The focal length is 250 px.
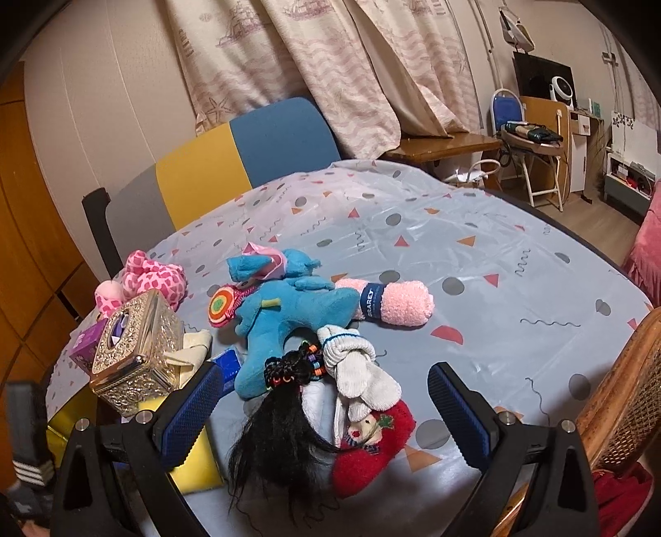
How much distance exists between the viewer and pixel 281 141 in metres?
0.856

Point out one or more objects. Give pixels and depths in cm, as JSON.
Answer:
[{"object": "cream cloth", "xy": [194, 347], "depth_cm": 30.3}, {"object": "red sock", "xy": [372, 450], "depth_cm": 15.7}, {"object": "white sock", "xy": [359, 368], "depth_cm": 20.8}, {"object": "blue plush toy", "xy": [289, 310], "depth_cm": 29.3}, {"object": "yellow-and-blue chair", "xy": [248, 153], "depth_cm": 85.4}, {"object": "rolled pink towel", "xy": [396, 306], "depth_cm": 26.8}]

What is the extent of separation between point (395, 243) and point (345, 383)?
0.278 metres

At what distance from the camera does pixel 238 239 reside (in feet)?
2.008

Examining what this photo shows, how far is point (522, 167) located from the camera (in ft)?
3.473

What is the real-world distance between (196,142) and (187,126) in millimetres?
248

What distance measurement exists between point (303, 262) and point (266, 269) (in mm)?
62

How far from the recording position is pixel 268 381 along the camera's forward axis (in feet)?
0.728

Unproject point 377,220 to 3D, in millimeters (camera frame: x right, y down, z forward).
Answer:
(98, -126, 454)

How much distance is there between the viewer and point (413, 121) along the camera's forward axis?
0.897m

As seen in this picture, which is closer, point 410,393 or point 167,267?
point 410,393

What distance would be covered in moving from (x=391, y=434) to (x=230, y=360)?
203 mm

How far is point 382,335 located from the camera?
28.2 cm

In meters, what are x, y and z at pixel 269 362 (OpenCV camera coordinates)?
(-0.054, 0.074, 0.241)

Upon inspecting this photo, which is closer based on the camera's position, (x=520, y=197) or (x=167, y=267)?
(x=167, y=267)

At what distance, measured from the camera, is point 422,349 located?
9.81 inches

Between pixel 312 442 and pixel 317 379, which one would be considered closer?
pixel 312 442

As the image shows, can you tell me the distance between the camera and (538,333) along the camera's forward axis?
0.203m
